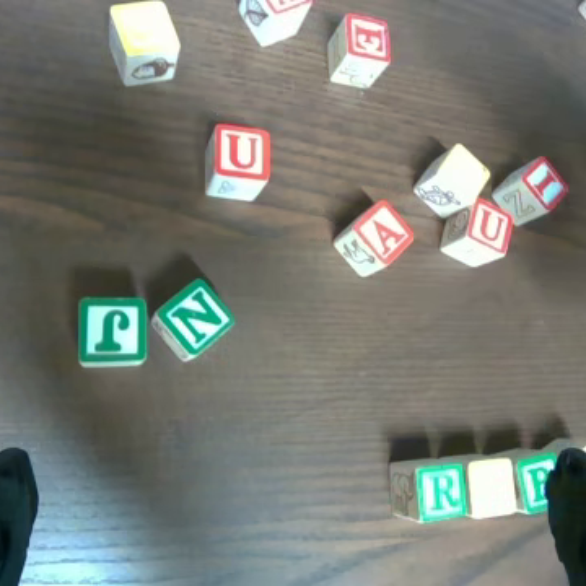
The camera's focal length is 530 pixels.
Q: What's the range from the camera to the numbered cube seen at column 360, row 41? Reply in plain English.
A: Approximately 326 millimetres.
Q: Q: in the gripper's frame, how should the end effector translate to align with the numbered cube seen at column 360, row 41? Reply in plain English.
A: Translate 45 millimetres right and 69 millimetres up.
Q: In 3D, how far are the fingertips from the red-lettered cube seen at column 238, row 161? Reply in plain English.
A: My estimate: 217 millimetres.
